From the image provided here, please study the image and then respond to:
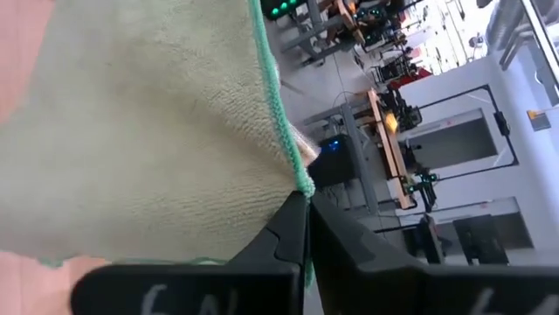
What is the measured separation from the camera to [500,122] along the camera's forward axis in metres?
3.844

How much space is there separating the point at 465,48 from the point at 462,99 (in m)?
0.757

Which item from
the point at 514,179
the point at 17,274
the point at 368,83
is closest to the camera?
the point at 17,274

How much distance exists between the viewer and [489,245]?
10.421 feet

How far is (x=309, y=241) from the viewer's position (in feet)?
0.307

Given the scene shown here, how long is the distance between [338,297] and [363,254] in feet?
0.051

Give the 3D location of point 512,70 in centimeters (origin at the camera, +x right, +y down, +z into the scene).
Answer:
(320.1, -117.8, 387.1)

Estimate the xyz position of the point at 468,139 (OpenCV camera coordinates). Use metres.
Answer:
(2.673, -0.237, 3.986)

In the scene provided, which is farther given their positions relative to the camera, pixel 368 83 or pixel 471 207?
pixel 368 83

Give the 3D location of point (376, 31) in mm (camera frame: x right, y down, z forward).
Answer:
(1211, -1557, 3546)

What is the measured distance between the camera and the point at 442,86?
169.06 inches

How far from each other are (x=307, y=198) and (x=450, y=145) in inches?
184.49

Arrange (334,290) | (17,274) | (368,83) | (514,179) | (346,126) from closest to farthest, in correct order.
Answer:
1. (334,290)
2. (17,274)
3. (346,126)
4. (514,179)
5. (368,83)

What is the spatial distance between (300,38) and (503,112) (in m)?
2.982

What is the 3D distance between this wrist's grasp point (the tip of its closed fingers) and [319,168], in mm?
3074

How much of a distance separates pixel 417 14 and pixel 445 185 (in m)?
2.673

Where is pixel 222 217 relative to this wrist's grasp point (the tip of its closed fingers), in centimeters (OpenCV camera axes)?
(-3.5, 0.8, 1.4)

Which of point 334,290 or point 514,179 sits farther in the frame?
point 514,179

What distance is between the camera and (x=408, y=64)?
4.522 m

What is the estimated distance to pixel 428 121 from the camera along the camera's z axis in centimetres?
428.6

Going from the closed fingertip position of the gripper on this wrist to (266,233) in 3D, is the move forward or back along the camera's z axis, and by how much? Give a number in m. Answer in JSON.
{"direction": "back", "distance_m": 0.037}

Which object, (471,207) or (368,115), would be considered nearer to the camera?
(368,115)

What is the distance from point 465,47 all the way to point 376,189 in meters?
2.667

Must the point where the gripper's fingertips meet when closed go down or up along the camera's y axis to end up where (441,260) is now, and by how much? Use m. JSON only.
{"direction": "down", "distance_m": 1.091}

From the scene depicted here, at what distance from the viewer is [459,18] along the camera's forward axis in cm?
416.5

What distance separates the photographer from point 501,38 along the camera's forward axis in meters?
3.916

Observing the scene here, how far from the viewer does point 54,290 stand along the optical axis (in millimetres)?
342
